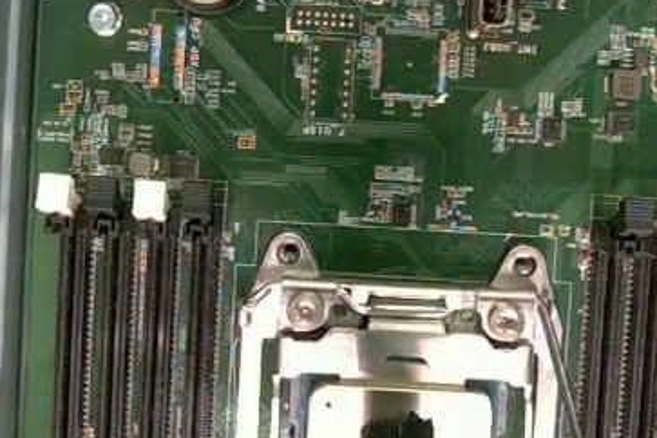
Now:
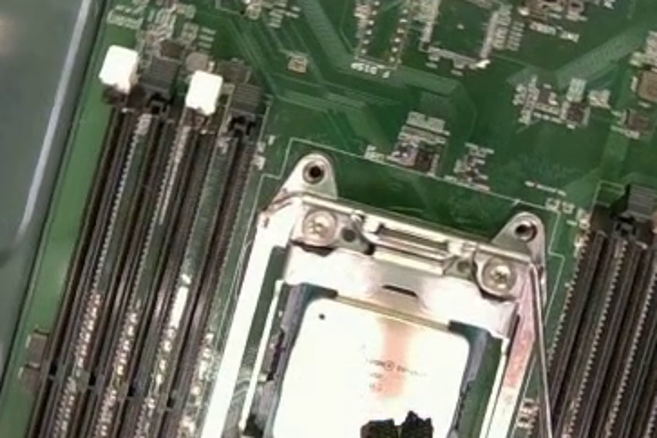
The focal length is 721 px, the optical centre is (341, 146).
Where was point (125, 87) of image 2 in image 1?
[67, 212]
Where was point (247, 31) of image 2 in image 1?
[185, 119]
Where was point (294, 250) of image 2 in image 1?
[283, 341]
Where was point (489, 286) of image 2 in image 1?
[498, 334]
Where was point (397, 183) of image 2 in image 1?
[378, 244]
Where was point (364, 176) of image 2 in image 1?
[342, 244]
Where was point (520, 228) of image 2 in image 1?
[518, 262]
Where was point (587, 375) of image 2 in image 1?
[622, 401]
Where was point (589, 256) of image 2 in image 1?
[596, 277]
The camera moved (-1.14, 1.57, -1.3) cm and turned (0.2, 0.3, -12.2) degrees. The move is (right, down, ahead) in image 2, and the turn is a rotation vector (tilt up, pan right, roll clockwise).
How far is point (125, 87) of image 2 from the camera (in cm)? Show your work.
In image 1: (67, 212)
Lens distortion: small
Without the rotation = (67, 212) rotated by (-0.2, -0.3, 12.2) degrees = (55, 155)
Shift in x = 55 - 125 = -70 px
Pixels from centre = 55 - 341 = -286 px
Depth = (focal length · move right - pixels from centre · move ahead) / shift = (721 · (-1.14) - (-286) · (-1.3)) / (-70) = (-821.94 - 371.8) / (-70) = -1193.74 / (-70) = 17.1 cm
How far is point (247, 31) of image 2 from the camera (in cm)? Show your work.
In image 1: (185, 119)
Lens distortion: small
Without the rotation = (185, 119) rotated by (-0.2, -0.3, 12.2) degrees = (190, 89)
Shift in y = 89 - 31 = 58 px
Pixels from centre = 89 - 146 = -57 px
Depth = (focal length · move down - pixels from centre · move ahead) / shift = (721 · 1.57 - (-57) · (-1.3)) / 58 = (1131.97 - 74.1) / 58 = 1057.87 / 58 = 18.2 cm
